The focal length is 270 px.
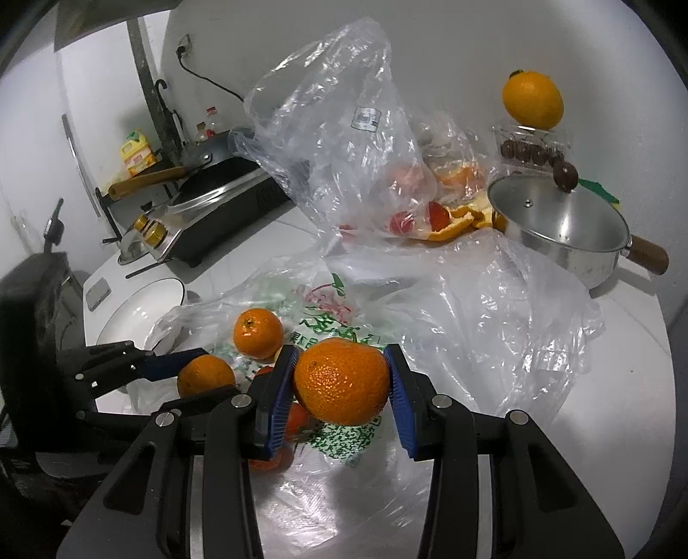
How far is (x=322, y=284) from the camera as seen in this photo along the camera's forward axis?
0.236 meters

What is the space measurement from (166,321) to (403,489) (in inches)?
9.00

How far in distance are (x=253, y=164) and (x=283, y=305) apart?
1.072 ft

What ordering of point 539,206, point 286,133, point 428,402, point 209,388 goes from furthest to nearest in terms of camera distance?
point 286,133 → point 539,206 → point 209,388 → point 428,402

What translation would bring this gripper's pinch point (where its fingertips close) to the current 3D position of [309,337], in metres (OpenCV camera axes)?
(-0.029, 0.014, 0.101)

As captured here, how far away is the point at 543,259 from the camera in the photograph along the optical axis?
0.105m

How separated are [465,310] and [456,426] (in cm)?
7.4

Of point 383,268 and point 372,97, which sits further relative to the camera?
point 372,97

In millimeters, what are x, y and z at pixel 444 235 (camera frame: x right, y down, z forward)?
(115, -50, 272)

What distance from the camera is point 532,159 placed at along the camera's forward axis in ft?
0.933

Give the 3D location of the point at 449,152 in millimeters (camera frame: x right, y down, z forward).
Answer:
(149, -176, 308)

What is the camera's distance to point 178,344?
0.247m

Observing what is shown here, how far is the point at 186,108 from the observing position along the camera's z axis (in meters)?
0.796

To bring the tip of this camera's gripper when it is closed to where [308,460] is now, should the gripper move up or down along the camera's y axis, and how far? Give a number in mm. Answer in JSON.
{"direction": "down", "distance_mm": 83}

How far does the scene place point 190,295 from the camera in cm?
33.7

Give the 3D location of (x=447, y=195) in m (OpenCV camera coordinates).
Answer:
(0.138, -0.110, 0.307)

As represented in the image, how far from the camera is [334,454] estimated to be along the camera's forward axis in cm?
14.8

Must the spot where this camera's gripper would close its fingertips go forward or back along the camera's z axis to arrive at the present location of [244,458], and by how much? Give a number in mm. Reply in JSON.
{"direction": "back", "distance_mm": 73}

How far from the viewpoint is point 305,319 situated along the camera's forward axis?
24.5 cm

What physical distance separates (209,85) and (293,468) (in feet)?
3.480

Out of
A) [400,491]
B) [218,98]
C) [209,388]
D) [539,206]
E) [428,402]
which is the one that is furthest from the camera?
[218,98]

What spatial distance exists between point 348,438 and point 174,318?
18.0cm

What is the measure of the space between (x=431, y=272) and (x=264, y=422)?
114mm

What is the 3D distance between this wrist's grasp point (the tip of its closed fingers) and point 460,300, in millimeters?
66

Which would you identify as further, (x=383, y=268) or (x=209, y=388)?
(x=383, y=268)

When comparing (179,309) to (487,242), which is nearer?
(487,242)

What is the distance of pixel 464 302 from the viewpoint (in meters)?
0.125
